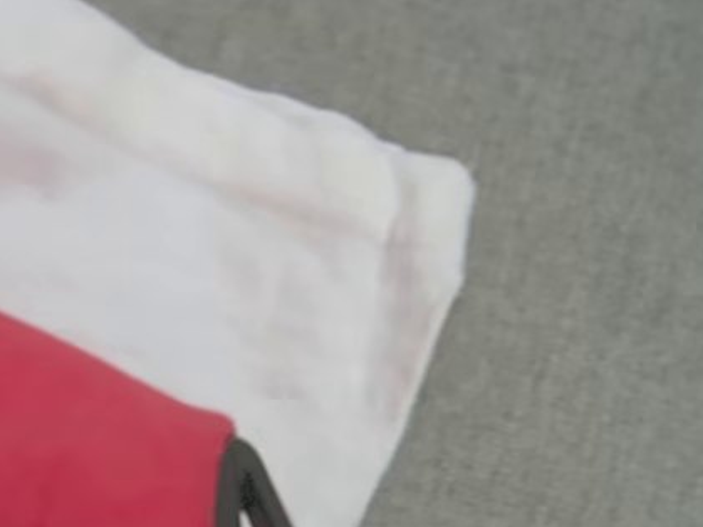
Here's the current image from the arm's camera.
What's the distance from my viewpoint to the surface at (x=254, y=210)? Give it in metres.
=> 0.173 metres
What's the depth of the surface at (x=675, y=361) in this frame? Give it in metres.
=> 0.179 metres
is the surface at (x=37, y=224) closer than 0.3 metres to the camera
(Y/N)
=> Y
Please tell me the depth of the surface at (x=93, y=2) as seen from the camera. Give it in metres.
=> 0.182 metres
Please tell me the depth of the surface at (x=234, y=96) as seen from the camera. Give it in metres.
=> 0.178 metres
